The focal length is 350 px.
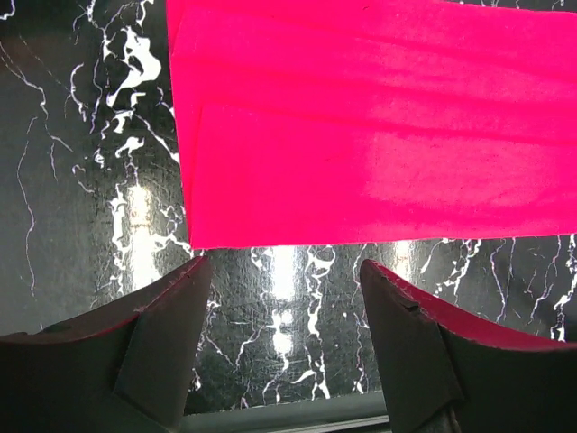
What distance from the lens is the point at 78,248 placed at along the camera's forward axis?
10.41 inches

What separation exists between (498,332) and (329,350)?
269 millimetres

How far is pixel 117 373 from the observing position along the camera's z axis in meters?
0.070

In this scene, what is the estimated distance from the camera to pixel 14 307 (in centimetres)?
25.9

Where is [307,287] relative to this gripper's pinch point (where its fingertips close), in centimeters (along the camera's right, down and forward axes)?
(1.8, 4.0, 16.1)

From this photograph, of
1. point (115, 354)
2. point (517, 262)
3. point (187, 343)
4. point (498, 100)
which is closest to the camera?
point (115, 354)

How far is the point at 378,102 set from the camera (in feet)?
0.981

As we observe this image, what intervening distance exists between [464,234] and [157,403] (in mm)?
318

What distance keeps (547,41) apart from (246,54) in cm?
28.6

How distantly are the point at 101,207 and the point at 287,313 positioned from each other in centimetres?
17.4

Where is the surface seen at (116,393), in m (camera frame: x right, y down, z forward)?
(-0.035, 0.035, 0.070)

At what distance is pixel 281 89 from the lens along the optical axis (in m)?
0.280

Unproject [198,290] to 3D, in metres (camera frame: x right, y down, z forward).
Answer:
(-0.034, 0.026, 0.129)

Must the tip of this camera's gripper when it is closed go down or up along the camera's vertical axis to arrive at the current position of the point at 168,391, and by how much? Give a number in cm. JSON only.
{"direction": "down", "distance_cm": 2.9}

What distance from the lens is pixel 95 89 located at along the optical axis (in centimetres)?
25.4

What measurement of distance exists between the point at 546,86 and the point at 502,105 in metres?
0.053

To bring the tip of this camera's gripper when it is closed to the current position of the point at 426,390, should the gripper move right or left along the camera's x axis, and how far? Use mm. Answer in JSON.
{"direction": "right", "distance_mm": 33}

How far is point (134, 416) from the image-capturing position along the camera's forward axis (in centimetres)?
8.0

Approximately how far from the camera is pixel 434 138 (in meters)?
0.314

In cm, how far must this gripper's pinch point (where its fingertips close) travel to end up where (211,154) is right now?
15.3

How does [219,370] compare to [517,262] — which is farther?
[517,262]

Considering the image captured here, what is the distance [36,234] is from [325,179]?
8.83 inches

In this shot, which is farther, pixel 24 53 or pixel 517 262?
pixel 517 262

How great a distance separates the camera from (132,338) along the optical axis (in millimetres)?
76

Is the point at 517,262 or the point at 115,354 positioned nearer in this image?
the point at 115,354

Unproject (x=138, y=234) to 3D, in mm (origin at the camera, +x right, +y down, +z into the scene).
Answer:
(-118, 11, 273)

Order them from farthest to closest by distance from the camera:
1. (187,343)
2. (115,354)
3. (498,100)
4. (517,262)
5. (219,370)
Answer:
1. (517,262)
2. (498,100)
3. (219,370)
4. (187,343)
5. (115,354)
